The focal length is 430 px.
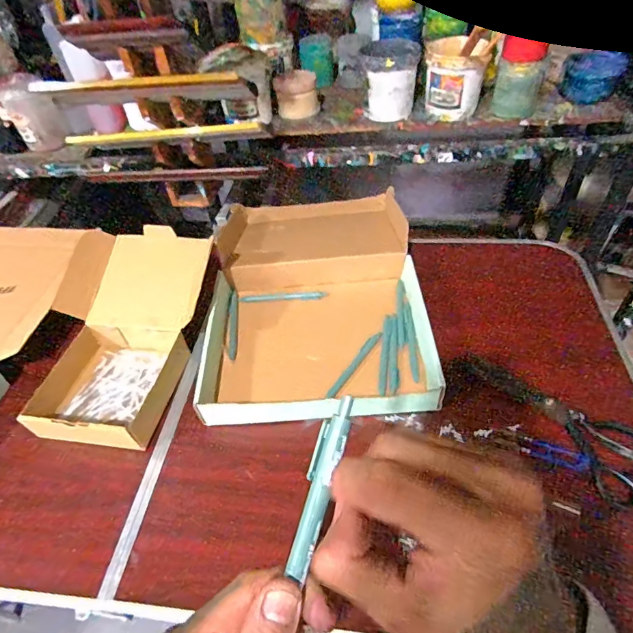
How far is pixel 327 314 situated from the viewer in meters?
0.71

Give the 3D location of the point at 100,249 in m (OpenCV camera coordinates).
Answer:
(-0.328, -0.101, 0.658)

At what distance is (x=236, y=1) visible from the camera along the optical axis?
0.84 m

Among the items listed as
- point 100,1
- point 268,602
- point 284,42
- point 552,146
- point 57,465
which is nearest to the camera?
point 268,602

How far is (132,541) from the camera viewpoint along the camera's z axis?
0.47 metres

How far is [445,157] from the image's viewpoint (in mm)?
846

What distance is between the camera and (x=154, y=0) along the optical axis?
609mm

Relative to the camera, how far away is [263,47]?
92.2 centimetres

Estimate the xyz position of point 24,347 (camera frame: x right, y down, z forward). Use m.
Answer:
(-0.410, 0.044, 0.608)

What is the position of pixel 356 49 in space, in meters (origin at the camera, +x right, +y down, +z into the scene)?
(0.091, -0.605, 0.981)

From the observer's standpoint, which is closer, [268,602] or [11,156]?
[268,602]

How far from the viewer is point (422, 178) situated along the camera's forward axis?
882mm

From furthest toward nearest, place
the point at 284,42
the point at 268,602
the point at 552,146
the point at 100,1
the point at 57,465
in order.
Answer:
the point at 284,42 → the point at 552,146 → the point at 100,1 → the point at 57,465 → the point at 268,602

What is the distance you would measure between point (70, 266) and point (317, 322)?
382 mm

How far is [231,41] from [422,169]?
46.6 centimetres

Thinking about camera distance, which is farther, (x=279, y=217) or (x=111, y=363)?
(x=279, y=217)

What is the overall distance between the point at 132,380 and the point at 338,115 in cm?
69.2

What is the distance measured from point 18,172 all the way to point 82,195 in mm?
141

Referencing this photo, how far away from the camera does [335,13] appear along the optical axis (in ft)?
3.42

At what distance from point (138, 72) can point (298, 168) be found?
1.075 feet

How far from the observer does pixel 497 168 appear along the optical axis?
84.2 cm
